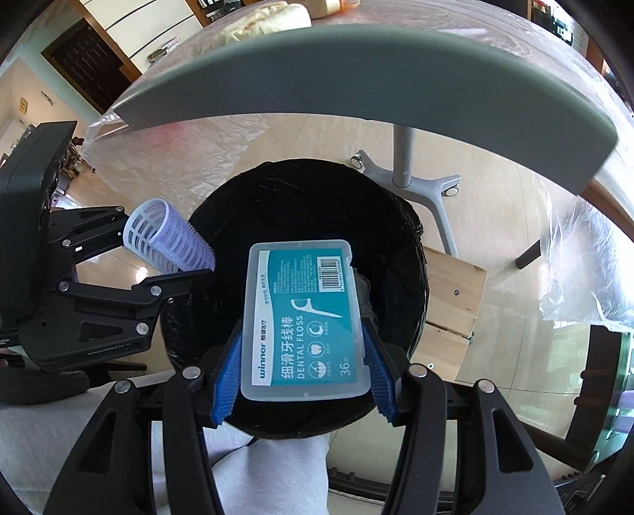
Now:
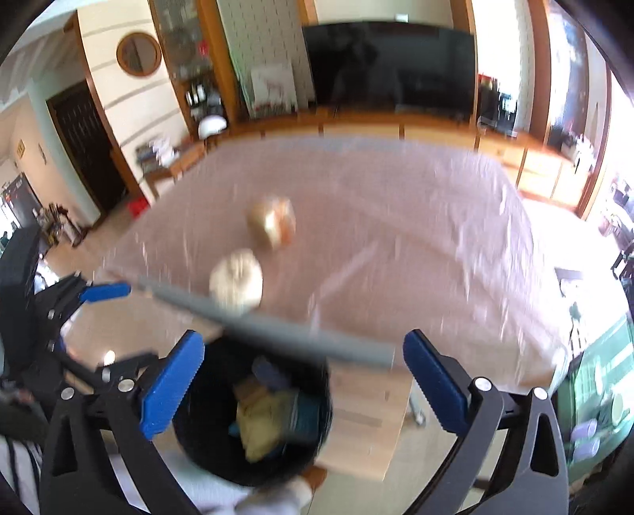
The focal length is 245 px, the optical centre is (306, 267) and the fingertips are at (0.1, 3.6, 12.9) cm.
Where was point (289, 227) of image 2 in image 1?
[351, 1]
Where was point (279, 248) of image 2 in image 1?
[337, 13]
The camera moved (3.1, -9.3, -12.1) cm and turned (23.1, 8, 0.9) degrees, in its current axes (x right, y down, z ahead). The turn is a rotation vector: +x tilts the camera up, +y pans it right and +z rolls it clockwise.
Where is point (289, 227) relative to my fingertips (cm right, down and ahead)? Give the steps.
Same point in image 1: (351, 1)
Lens distortion: too large to triangulate
Depth ≈ 27.4 cm
Right of the camera = (x − centre x) × depth ÷ focal length = (289 − 306) × 27.4 ÷ 245 = -1.9 cm
Down from the camera = (y − centre y) × depth ÷ focal length = (227 − 267) × 27.4 ÷ 245 = -4.5 cm
From the fingertips = (right, down, depth) − fingertips = (-1.9, -4.5, 27.4) − (0.1, 3.6, 12.9) = (-2.0, -8.1, 14.5) cm
If I closed now, would that point be between the fingertips? no
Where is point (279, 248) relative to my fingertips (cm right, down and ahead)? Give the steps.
Same point in image 1: (337, 13)
Lens distortion: too large to triangulate
Depth ≈ 26.7 cm
Right of the camera = (x − centre x) × depth ÷ focal length = (279 − 306) × 26.7 ÷ 245 = -2.9 cm
Down from the camera = (y − centre y) × depth ÷ focal length = (248 − 267) × 26.7 ÷ 245 = -2.1 cm
From the fingertips = (right, down, depth) − fingertips = (-2.9, -2.1, 26.7) − (0.1, 3.6, 12.9) = (-3.0, -5.7, 13.8) cm
If I closed now, would that point be between the fingertips? no
